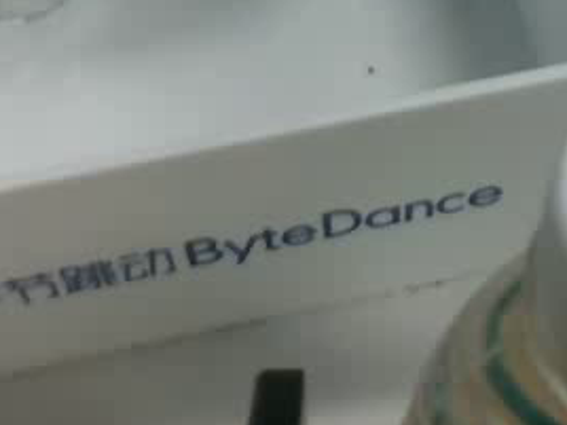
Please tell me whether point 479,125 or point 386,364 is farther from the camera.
point 386,364

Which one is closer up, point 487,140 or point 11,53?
point 487,140

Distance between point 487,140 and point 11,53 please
about 157 millimeters

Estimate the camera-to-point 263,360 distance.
about 319 millimeters

